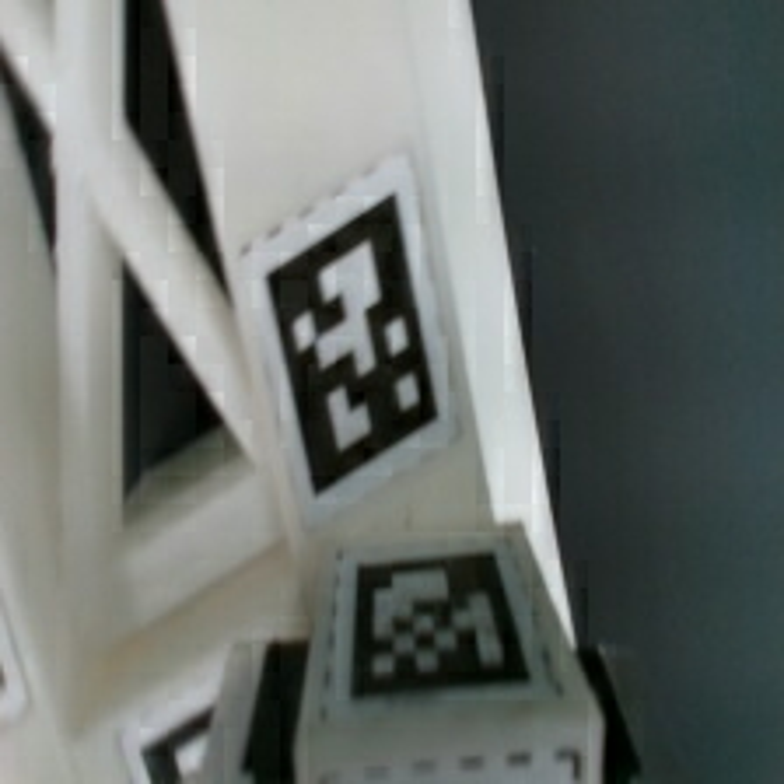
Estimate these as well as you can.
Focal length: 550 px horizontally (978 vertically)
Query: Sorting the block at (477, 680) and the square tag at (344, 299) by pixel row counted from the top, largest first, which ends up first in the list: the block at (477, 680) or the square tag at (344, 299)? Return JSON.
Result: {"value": "the block"}
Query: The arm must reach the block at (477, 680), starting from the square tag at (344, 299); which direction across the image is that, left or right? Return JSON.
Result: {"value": "right"}
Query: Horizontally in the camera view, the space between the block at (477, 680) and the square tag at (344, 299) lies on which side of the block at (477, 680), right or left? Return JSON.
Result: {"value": "left"}
